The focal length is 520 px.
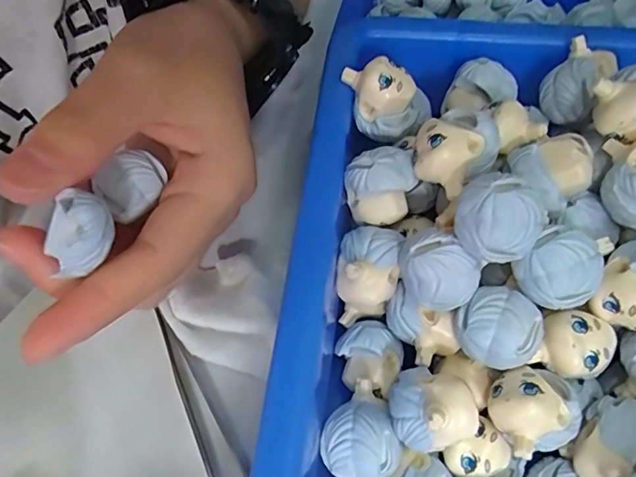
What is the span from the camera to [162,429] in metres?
0.185

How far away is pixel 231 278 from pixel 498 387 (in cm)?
10.9

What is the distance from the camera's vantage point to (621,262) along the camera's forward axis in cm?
14.9

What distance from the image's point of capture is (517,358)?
14.5 cm

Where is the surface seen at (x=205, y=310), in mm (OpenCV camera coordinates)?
(-42, 27, 193)

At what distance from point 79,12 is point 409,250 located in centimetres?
17.6

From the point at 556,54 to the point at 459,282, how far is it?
9.8 centimetres

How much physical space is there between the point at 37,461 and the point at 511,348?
16.7 cm

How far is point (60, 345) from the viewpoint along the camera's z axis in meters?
0.136

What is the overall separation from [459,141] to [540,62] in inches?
2.52

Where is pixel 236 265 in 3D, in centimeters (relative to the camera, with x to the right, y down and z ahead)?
(-3.4, 1.1, 21.1)

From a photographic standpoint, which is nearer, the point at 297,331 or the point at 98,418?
the point at 297,331

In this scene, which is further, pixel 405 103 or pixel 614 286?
pixel 405 103

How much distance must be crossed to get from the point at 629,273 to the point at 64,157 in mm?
159

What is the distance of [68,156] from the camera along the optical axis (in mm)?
141

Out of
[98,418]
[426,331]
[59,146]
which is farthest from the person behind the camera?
[98,418]

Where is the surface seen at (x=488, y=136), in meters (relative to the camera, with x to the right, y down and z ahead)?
(0.051, -0.031, 0.155)

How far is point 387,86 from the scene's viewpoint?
0.173 m

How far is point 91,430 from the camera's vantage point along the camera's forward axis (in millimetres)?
189

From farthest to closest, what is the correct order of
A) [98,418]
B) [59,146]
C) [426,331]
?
[98,418] → [426,331] → [59,146]

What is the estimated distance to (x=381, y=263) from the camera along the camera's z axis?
162 mm

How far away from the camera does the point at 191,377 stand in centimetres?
19.7
